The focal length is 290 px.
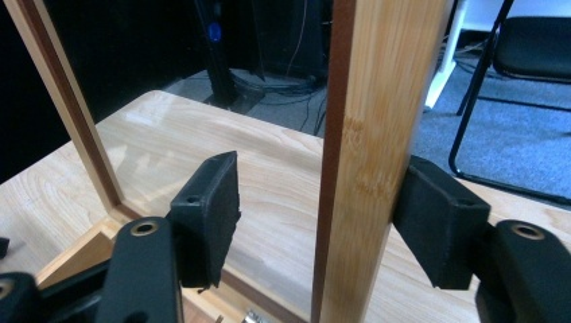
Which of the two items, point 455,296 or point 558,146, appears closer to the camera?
point 455,296

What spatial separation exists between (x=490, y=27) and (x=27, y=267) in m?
1.761

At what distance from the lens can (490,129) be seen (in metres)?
1.239

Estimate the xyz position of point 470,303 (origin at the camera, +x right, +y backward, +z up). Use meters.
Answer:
(0.154, -0.241, -0.118)

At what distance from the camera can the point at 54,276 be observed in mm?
228

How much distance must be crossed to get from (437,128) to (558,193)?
47.4 centimetres

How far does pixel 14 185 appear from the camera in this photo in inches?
16.61

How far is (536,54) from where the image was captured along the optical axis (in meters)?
0.816

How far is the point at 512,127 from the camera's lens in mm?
1236

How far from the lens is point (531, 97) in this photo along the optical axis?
135.1 centimetres

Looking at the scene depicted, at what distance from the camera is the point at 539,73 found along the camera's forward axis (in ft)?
2.585

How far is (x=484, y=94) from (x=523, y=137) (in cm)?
32.3

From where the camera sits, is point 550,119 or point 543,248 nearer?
point 543,248

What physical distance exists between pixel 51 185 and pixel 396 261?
1.513 feet

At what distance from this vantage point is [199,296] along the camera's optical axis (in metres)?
0.198

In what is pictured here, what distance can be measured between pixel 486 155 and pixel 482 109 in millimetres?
307

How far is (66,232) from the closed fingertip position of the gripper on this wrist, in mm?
369

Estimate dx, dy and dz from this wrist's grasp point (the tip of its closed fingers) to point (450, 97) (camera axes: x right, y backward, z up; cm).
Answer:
(80.8, -132.5, 32.1)

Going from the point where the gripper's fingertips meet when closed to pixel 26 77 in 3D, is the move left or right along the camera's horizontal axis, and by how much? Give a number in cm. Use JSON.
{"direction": "left", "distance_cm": 64.6}

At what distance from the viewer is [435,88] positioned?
4.701ft

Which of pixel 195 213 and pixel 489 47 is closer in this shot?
pixel 195 213

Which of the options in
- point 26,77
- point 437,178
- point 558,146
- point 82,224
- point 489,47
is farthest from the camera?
point 558,146

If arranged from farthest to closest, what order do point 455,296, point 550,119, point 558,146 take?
1. point 550,119
2. point 558,146
3. point 455,296

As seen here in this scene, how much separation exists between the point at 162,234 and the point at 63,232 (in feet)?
1.237

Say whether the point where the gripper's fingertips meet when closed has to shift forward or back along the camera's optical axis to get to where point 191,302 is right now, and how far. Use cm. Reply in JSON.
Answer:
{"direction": "forward", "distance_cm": 8.6}

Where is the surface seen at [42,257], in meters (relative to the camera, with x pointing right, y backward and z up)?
(-0.273, -0.327, -0.109)

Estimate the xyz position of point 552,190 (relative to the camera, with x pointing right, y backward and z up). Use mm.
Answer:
(924, -1003, -101)
